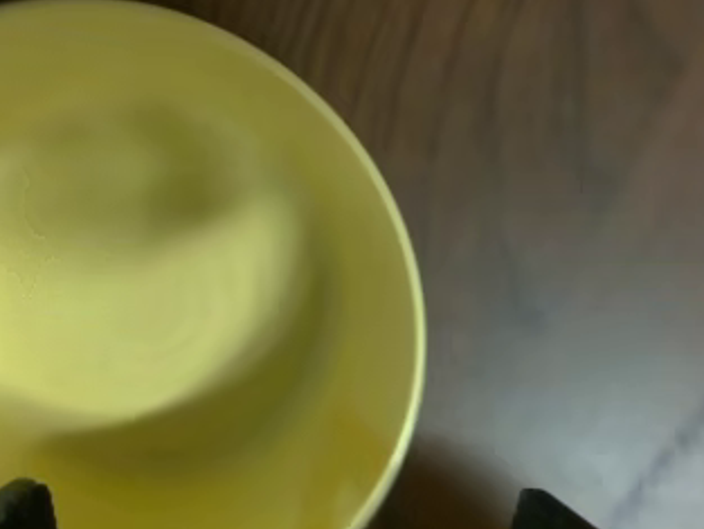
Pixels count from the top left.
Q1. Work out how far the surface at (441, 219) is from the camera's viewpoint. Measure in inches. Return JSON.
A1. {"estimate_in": 6.7}

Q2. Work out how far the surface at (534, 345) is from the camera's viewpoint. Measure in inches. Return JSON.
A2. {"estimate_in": 7.0}

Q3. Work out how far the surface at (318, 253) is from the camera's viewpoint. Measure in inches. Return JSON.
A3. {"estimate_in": 6.7}

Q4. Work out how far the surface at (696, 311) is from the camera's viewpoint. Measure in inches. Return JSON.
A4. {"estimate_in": 7.0}

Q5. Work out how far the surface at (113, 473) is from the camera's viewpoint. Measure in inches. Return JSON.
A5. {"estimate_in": 6.7}

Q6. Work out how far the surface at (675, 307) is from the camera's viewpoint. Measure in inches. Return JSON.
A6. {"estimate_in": 7.0}

